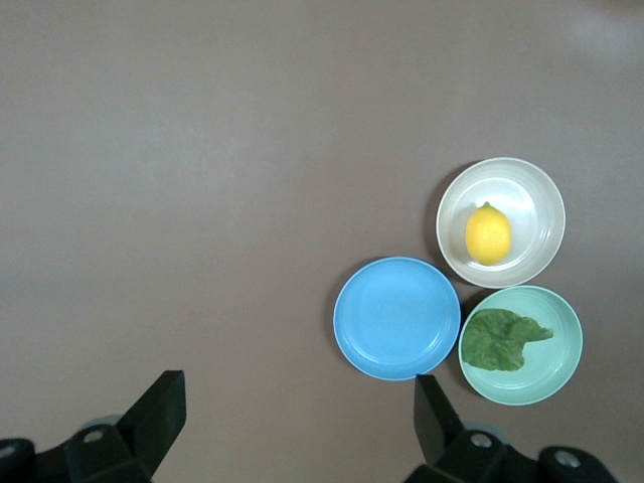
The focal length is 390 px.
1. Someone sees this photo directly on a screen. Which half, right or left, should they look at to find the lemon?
right
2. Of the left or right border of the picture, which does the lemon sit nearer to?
right
